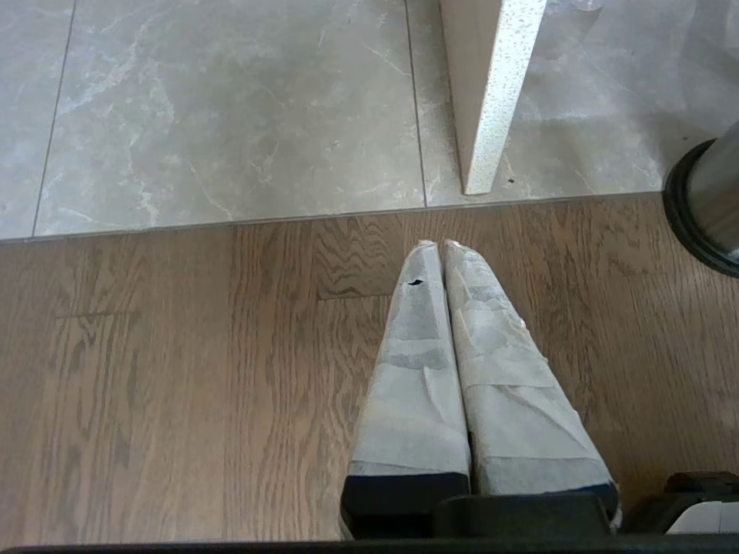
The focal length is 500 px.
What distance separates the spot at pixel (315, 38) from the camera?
902 mm

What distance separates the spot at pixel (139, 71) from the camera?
901 mm

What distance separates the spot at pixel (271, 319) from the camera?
730 mm

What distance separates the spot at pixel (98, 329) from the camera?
742 mm

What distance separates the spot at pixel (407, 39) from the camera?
889 mm

